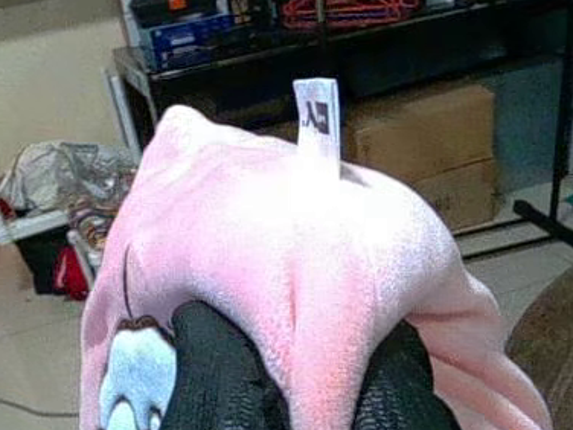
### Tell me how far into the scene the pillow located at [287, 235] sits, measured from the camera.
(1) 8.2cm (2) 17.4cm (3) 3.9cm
(1) 8.2cm

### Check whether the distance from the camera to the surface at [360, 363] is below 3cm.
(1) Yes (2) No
(2) No

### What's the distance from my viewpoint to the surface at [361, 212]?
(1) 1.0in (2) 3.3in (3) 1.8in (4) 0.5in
(2) 3.3in

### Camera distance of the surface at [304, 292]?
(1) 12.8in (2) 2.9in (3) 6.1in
(2) 2.9in

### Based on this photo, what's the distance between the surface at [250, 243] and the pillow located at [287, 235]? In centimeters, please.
0.5cm.

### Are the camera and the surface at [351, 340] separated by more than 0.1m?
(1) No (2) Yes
(1) No

